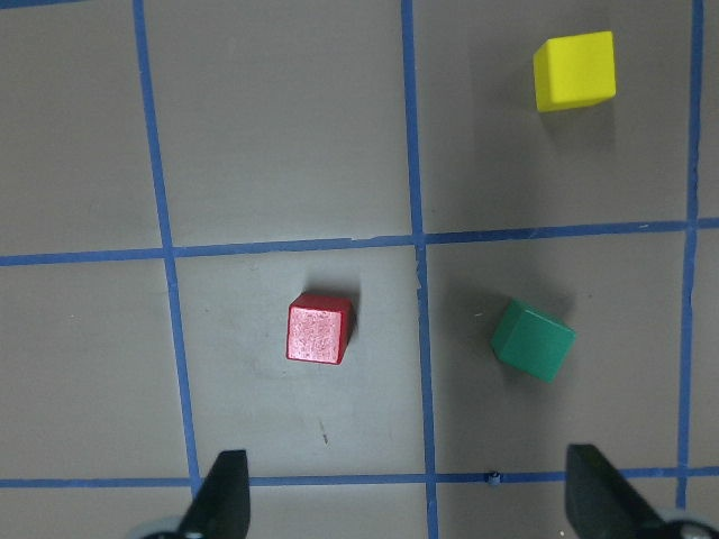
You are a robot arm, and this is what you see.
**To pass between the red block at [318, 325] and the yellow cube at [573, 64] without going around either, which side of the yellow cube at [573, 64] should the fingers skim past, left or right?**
left

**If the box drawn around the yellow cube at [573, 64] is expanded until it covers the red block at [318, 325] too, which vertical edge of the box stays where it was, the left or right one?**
right

